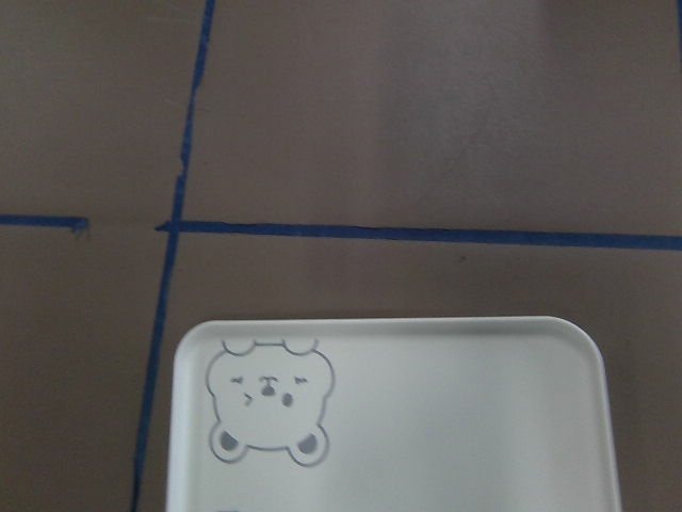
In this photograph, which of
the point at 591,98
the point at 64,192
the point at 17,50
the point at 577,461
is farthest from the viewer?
the point at 17,50

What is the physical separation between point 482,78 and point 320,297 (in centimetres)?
22.5

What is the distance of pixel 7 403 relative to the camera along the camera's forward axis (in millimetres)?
383

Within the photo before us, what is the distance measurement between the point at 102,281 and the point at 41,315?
57mm

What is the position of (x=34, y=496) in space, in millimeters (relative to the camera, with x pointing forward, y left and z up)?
(365, 229, -181)

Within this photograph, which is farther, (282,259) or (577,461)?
(282,259)

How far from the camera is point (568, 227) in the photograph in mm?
351

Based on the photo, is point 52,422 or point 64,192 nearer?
point 52,422

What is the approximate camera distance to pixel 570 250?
34.7 centimetres

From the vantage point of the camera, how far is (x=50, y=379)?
1.263ft

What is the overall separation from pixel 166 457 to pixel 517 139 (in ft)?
1.165

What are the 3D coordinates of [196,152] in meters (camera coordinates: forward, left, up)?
(0.419, 0.124, 0.087)

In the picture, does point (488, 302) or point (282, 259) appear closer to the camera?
point (488, 302)

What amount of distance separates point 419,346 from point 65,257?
298 millimetres

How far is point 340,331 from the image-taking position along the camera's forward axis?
364 mm

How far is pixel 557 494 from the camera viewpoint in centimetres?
30.9

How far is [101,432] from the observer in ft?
1.215

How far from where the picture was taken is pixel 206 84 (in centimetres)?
43.1

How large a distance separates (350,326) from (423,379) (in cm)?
6.4

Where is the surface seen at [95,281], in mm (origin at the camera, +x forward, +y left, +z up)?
(402, 202, -22)

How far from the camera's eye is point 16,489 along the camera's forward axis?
1.206 feet

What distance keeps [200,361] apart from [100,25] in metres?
0.327

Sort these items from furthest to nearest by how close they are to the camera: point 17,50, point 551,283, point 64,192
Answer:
point 17,50
point 64,192
point 551,283
